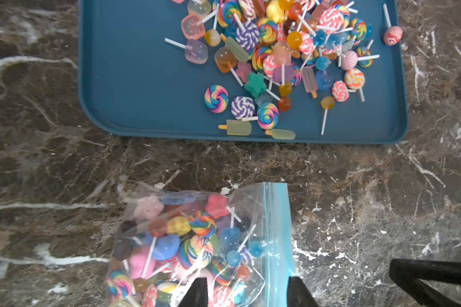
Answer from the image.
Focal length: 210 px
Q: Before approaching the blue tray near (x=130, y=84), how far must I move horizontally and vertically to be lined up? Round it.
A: Left: 4 inches / up: 3 inches
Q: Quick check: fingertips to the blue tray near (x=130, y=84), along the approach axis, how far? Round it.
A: 6 inches
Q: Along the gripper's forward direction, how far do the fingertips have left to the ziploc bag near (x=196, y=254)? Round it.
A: 3 inches
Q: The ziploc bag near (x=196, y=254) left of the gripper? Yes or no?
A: Yes
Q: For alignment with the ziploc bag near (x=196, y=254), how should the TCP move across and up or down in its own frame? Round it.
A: Left: 2 inches / down: 2 inches
